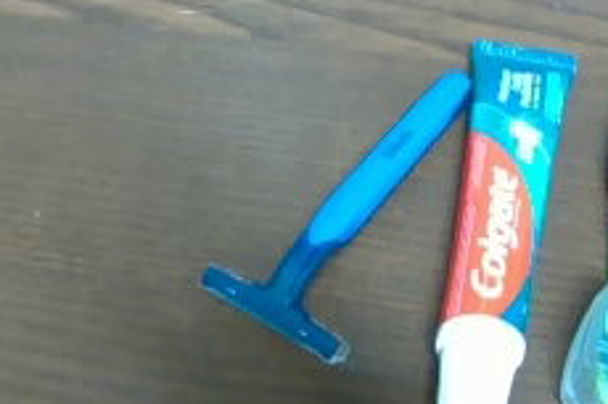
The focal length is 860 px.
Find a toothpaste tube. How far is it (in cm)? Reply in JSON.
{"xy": [524, 77], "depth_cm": 27.1}
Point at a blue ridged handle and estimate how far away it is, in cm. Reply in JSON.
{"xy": [366, 191], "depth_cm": 23.8}
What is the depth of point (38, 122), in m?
0.269
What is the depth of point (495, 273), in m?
0.217
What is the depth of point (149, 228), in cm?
24.8
